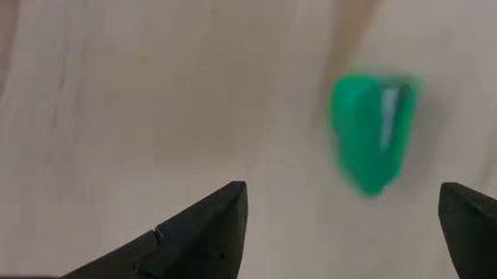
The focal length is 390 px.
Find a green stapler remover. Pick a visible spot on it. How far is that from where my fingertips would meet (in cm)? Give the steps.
Where the fingertips would meet: at (343, 203), depth ≈ 11.0 cm
Green stapler remover: at (372, 132), depth ≈ 12.6 cm
Ahead = object depth - fingertip depth = 12.6 - 11.0 = 1.6 cm
Right of the fingertips ≈ 1.1 cm
Down from the fingertips ≈ -2.0 cm
Straight-line distance = √(ahead² + right² + down²) = √(1.6² + 1.1² + (-2.0)²) = 2.8 cm
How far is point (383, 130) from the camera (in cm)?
12.7
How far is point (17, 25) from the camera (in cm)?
10.3
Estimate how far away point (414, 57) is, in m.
0.137
